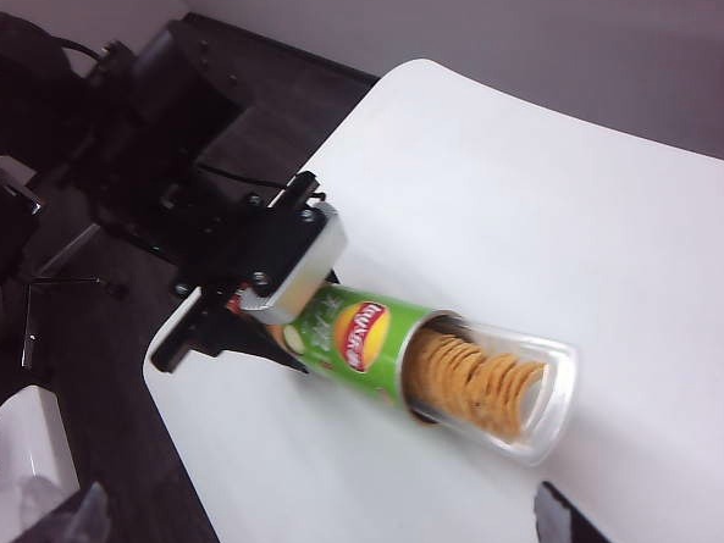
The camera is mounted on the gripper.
Of the spot at 401,477 and the spot at 60,84, the lower depth value goes to the spot at 60,84.
Relative to the camera, the spot at 177,503 sits at a depth of 1356 millimeters.
The distance between the lens and the spot at 359,504 is 383 millimeters.
The spot at 517,137 sits 491 millimeters from the camera.
Of the spot at 571,103 and the spot at 280,37, the shallower in depth is the spot at 571,103.
The segment joining the spot at 177,503 and the spot at 359,504 has a length of 1142 millimeters.
